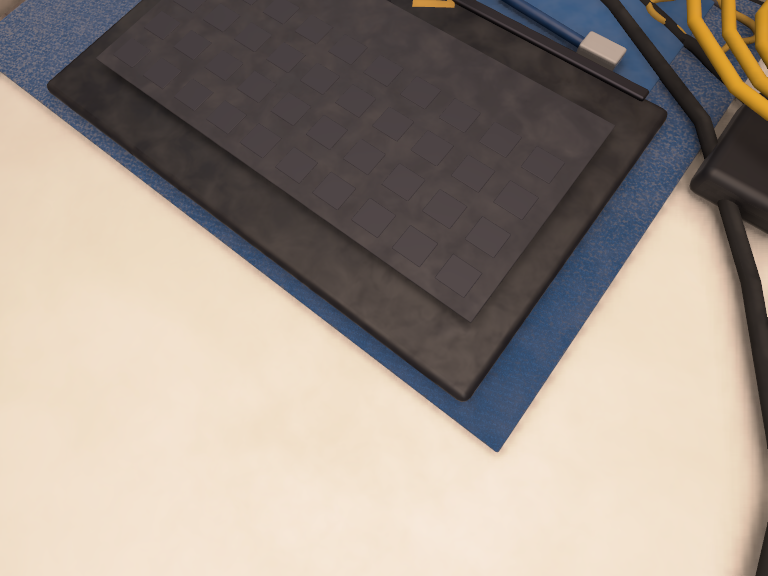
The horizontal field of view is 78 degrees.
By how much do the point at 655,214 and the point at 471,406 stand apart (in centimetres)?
35.2

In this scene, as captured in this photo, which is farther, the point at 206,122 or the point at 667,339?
the point at 206,122

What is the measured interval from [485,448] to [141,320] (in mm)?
464

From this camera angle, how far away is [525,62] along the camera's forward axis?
0.686 metres

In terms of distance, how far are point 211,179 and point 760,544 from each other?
0.783 meters

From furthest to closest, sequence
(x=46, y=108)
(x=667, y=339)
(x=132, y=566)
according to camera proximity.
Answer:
1. (x=46, y=108)
2. (x=667, y=339)
3. (x=132, y=566)

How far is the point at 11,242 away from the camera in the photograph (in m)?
0.663

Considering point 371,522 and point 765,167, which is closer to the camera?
point 371,522

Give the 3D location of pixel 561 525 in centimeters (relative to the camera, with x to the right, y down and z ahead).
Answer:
(19.6, 26.2, 52.1)

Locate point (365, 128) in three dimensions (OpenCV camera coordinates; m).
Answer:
(-0.025, -0.219, 0.649)

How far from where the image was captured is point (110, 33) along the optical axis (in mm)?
741

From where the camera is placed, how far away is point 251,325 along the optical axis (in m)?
0.609

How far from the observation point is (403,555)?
20.46 inches

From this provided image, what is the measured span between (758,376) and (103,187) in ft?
2.888

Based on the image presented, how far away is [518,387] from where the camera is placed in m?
0.560

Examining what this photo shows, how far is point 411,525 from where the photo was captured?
0.528m

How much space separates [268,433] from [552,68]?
632 mm

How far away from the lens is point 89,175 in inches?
27.19

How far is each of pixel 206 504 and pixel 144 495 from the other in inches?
2.97

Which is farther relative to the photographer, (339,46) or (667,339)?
(339,46)

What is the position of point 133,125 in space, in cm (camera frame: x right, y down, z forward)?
(-36.3, -23.6, 68.5)

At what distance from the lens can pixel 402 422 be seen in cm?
56.3

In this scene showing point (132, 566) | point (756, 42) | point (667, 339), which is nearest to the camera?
point (132, 566)
